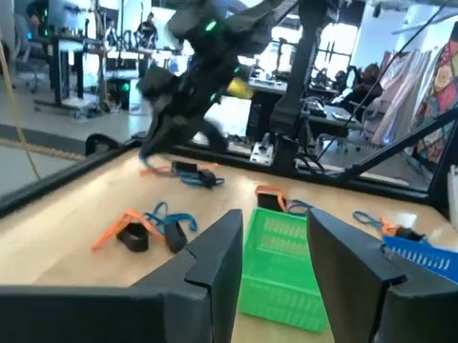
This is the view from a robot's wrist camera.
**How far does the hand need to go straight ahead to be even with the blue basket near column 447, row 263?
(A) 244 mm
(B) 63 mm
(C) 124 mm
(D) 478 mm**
(A) 244 mm

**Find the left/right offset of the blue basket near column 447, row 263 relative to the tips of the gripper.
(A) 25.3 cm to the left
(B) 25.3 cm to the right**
(B) 25.3 cm to the right

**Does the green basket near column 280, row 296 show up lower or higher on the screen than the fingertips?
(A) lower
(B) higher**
(A) lower

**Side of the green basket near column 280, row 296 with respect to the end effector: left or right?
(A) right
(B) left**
(A) right

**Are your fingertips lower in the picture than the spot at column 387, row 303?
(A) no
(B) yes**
(A) no

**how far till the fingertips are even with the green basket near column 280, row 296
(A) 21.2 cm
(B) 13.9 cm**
(B) 13.9 cm

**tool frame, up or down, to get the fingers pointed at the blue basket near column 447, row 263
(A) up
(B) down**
(B) down

